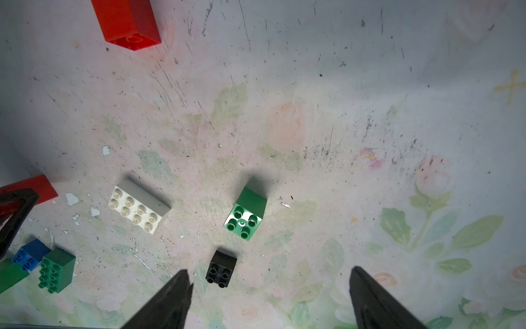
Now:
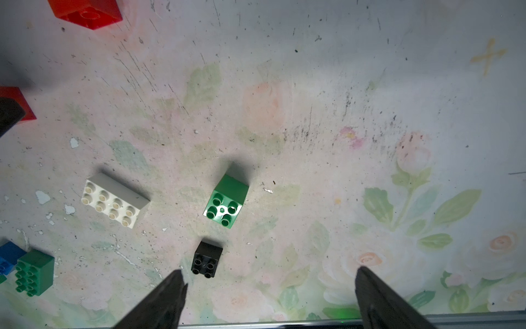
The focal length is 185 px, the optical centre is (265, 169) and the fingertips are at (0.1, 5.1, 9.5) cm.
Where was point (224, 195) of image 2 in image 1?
[245, 208]
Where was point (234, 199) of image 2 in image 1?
[254, 213]
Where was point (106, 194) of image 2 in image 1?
[132, 200]
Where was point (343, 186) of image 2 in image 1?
[360, 205]
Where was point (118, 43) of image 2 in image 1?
[155, 63]
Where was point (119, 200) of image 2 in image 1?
[143, 206]
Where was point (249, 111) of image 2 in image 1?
[272, 129]
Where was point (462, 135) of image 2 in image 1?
[483, 161]
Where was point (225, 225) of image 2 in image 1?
[244, 237]
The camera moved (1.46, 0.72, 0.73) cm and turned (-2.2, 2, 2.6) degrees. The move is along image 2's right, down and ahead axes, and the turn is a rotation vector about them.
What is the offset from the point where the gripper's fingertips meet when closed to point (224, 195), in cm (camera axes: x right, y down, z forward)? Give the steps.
Match in image 1: (245, 208)
Lens distortion: small
Corrected for the turn = (245, 208) rotated by (2.2, -2, -2.6) degrees = (240, 202)
Parallax in x = 240 - 224 = 16 px
Pixels from centre = 240 - 265 = -25 px
Depth = (focal length * move right - pixels from centre * move ahead) / parallax = (185 * 1.46 - (-25) * 0.73) / 16 = (270.1 - (-18.25)) / 16 = 288.35 / 16 = 18.0 cm
Right of the camera: about -4.0 cm
Down from the camera: about 2.3 cm
Offset = (right, down, depth) - fingertips = (-4.0, 2.3, 18.0) - (0.1, 5.1, 9.5) = (-4.1, -2.8, 8.5) cm
Between the fingers? no
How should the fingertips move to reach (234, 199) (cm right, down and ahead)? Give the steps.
Match in image 1: (254, 213)
Lens distortion: small
Corrected for the turn = (254, 213) rotated by (2.2, -2, -2.6) degrees = (249, 206)
Parallax in x = 249 - 234 = 15 px
Pixels from centre = 249 - 265 = -16 px
Depth = (focal length * move right - pixels from centre * move ahead) / parallax = (185 * 1.46 - (-16) * 0.73) / 15 = (270.1 - (-11.68)) / 15 = 281.78 / 15 = 18.8 cm
Right of the camera: about -3.2 cm
Down from the camera: about 2.8 cm
Offset = (right, down, depth) - fingertips = (-3.2, 2.8, 18.8) - (0.1, 5.1, 9.5) = (-3.3, -2.3, 9.3) cm
Between the fingers? no
